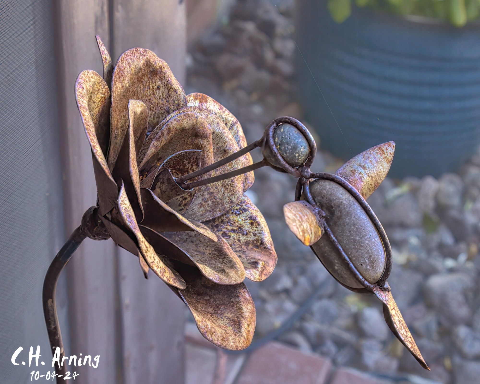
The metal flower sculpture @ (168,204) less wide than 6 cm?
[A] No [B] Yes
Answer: A
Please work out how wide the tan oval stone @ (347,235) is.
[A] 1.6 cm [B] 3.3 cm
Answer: B
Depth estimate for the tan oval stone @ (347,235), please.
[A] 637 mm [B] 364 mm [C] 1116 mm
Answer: B
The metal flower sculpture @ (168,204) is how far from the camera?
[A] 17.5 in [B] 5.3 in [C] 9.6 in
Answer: A
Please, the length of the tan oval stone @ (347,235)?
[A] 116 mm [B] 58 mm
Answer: B
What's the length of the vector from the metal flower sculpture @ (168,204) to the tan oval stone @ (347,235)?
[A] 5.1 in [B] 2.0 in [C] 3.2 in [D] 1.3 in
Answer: A
